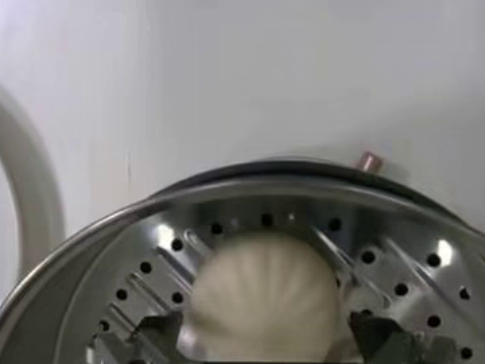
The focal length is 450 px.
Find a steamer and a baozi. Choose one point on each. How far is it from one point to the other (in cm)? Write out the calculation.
Steamer: at (457, 317), depth ≈ 23.5 cm
Baozi: at (262, 298), depth ≈ 23.1 cm
Difference in the image plane ≈ 10.4 cm
Depth difference = 23.5 - 23.1 = 0.4 cm
Total distance = √(difference in the image plane² + depth difference²) = √(10.4² + 0.4²) = 10.4 cm
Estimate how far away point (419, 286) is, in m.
0.235
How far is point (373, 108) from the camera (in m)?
0.364
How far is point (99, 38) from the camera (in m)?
0.377
